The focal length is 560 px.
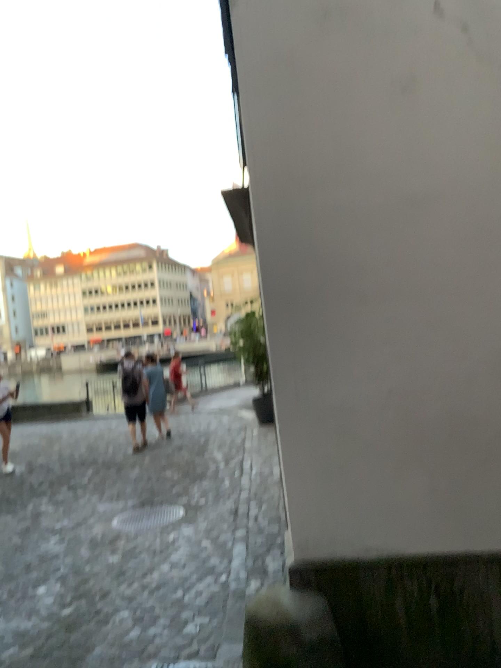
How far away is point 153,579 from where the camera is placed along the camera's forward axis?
397 centimetres

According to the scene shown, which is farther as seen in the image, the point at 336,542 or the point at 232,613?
the point at 232,613

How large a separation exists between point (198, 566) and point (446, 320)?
2.85 meters

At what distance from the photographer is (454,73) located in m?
2.30

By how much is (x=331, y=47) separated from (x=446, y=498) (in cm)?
196

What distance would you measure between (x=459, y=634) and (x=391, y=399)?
1000 mm

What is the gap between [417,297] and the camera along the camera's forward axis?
2.34m

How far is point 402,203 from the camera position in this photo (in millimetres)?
2334

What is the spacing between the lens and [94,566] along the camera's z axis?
422 centimetres

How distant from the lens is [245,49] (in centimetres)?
239

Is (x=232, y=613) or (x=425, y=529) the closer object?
(x=425, y=529)

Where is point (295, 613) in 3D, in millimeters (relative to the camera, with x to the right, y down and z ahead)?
(180, 1131, 2211)

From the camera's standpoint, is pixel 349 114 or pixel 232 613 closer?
pixel 349 114

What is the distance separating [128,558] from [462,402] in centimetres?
311

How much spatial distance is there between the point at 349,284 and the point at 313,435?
0.67 metres

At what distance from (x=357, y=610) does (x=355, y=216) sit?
167cm

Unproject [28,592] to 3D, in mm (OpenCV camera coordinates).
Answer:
(-1496, 1801, 3797)

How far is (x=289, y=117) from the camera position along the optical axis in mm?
2398

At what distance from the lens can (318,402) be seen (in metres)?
2.40

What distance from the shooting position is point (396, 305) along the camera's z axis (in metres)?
2.36

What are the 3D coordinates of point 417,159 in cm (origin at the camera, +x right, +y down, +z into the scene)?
(70, -69, 232)
